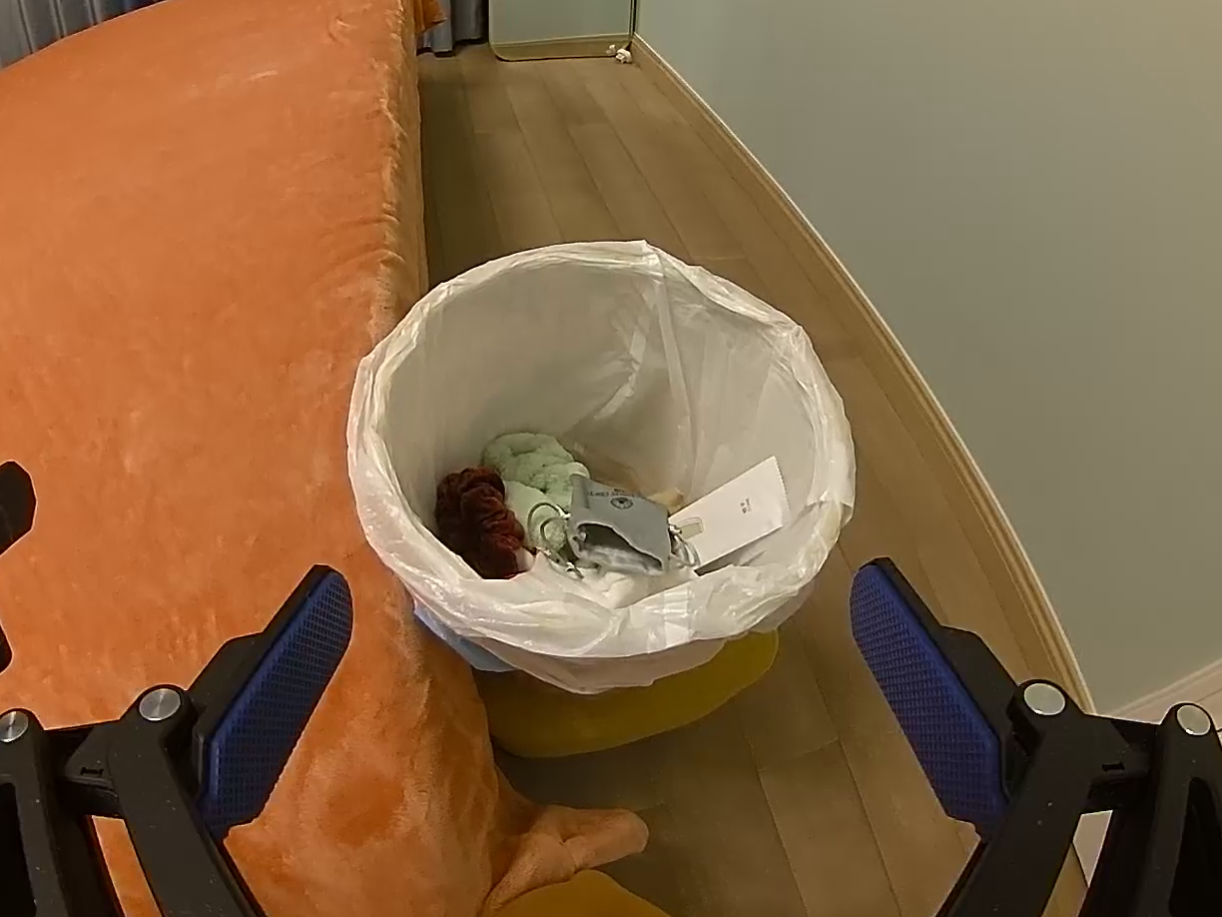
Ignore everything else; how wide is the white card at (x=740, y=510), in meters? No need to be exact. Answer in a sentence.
The span of the white card at (x=740, y=510) from edge to edge is 0.04 m.
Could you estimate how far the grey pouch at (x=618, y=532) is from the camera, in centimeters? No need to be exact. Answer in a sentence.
Seen from the camera, the grey pouch at (x=618, y=532) lies at a depth of 37 cm.
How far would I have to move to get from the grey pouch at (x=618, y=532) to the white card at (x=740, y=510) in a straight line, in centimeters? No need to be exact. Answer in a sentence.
The white card at (x=740, y=510) lies at a distance from the grey pouch at (x=618, y=532) of about 8 cm.
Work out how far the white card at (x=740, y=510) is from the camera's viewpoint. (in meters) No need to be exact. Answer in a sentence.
The range from the camera to the white card at (x=740, y=510) is 0.38 m.
